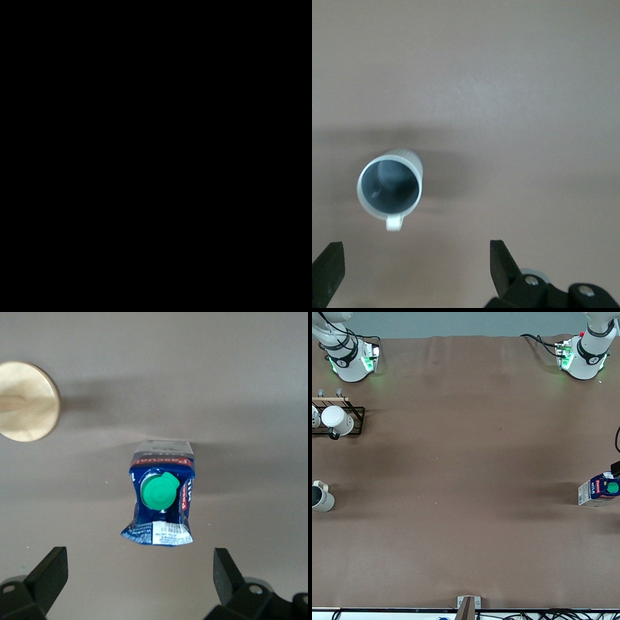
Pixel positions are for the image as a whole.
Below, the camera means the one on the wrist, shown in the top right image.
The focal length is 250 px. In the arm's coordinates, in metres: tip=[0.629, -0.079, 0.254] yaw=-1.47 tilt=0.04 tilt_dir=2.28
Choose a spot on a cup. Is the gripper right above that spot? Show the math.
Cup: at (390, 184)
Where the gripper would land: (430, 170)
Offset right in the image ≈ -0.065 m
Offset up in the image ≈ -0.022 m
Image right, in the arm's axes = (cos(yaw), sin(yaw)) = (cos(-1.47), sin(-1.47)) = (0.101, -0.995)
Image up, in the arm's axes = (-sin(yaw), cos(yaw)) = (0.995, 0.101)
Move = offset right × image right + offset up × image up = -0.065 × (0.101, -0.995) + (-0.022) × (0.995, 0.101) = (-0.028, 0.062) m
New position = tip + move = (0.629, -0.079) + (-0.028, 0.062) = (0.601, -0.017) m
Length of the move = √((-0.028)² + 0.062²) = 0.068 m
Lined up (within 0.02 m)? 0.068 ≥ 0.02, so no
